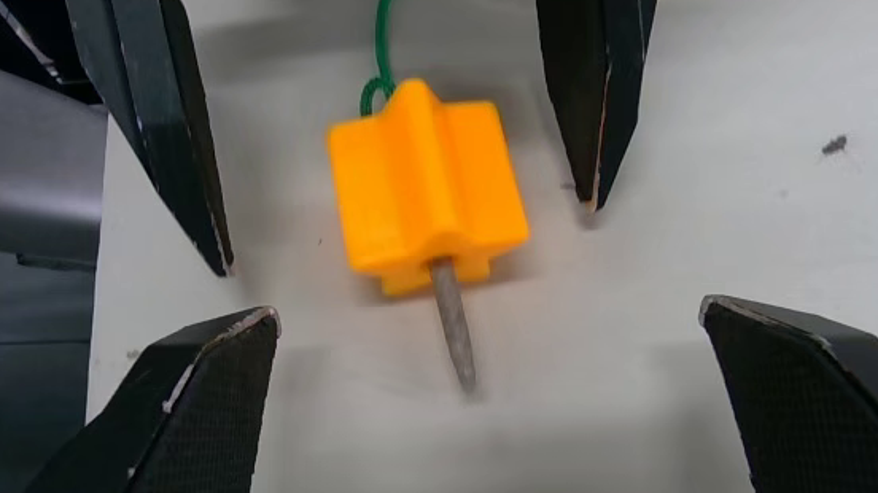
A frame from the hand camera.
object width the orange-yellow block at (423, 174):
3.2 centimeters
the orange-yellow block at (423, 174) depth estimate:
10.8 centimeters
